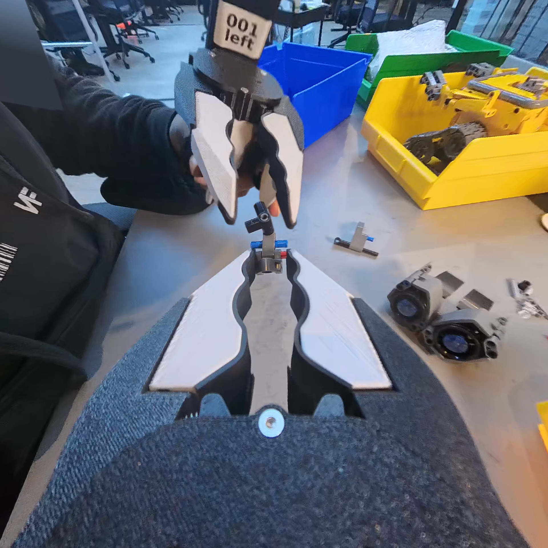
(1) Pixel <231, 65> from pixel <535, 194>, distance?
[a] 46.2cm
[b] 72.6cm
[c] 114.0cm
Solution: a
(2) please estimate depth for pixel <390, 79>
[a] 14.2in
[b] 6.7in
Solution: a
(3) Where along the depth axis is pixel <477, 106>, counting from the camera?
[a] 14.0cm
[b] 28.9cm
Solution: b
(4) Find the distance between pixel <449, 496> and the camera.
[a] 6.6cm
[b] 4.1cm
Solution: b
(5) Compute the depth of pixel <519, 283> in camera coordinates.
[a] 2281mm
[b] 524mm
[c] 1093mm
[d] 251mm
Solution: d
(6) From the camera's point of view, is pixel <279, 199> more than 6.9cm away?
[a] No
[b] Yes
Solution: b
